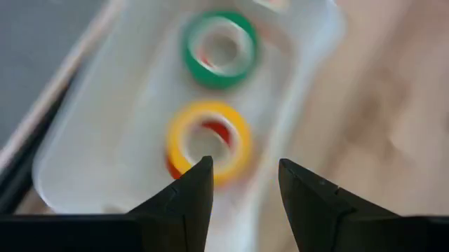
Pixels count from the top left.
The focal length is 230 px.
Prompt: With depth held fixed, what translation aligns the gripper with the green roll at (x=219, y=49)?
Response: Left 0.7 inches, up 2.1 inches.

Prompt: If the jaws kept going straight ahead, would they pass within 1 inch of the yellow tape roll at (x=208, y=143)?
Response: Nope.

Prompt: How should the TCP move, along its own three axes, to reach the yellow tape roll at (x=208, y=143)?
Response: Left 1.1 inches, down 1.5 inches, forward 4.6 inches.

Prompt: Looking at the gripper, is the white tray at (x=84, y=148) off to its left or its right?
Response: Left.

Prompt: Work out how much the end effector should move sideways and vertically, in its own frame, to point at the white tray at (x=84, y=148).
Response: Left 6.0 inches, down 1.5 inches.

